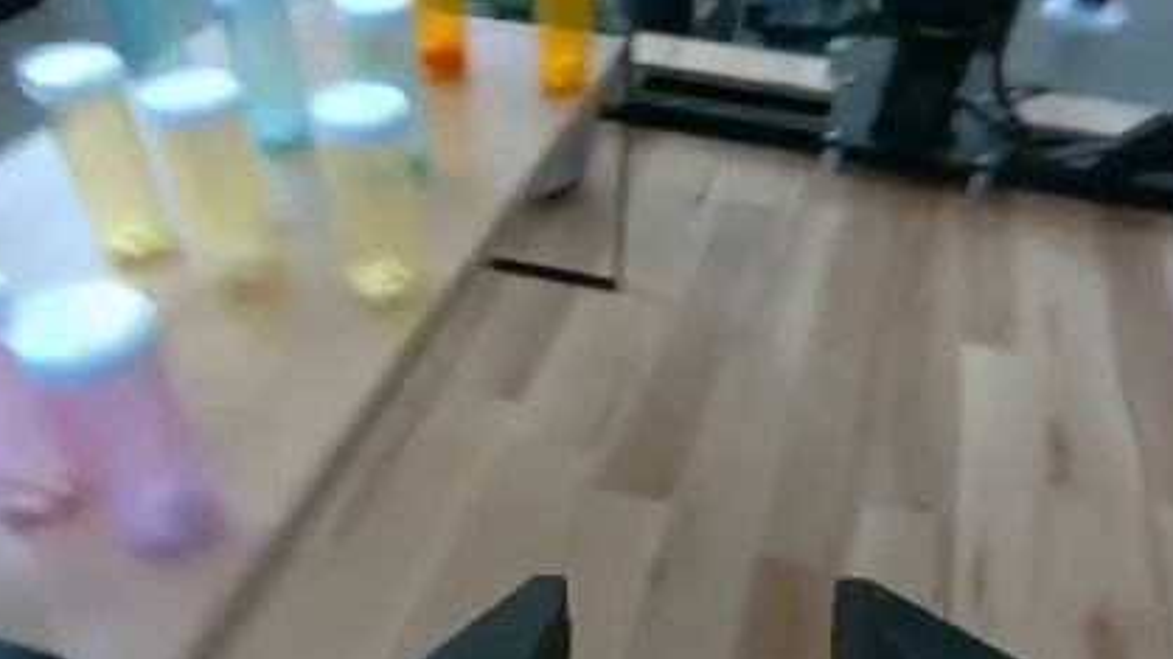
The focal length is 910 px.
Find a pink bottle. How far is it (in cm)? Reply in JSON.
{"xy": [82, 329], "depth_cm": 17.7}
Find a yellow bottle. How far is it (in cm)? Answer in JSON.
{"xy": [71, 74], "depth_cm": 25.7}
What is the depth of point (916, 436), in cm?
47.1
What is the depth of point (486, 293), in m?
0.54
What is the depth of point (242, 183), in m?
0.27
